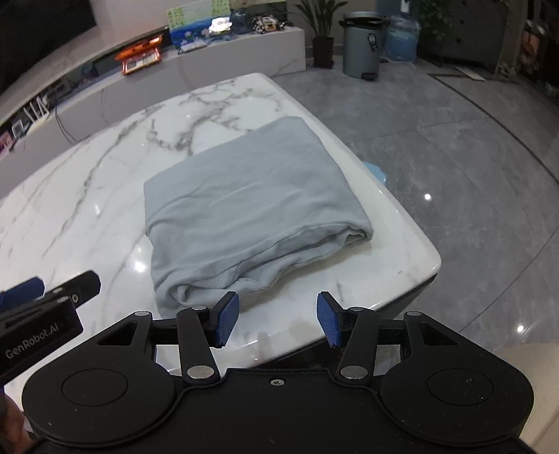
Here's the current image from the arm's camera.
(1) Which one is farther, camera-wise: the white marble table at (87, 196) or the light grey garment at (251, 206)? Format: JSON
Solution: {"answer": "white marble table"}
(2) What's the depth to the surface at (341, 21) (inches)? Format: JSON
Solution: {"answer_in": 47.1}
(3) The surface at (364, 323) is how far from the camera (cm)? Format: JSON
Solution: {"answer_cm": 8.3}
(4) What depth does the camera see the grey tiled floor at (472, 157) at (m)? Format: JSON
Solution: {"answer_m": 0.962}
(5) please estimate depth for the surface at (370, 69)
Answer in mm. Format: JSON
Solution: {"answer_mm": 1380}
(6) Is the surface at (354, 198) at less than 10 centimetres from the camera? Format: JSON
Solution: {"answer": false}
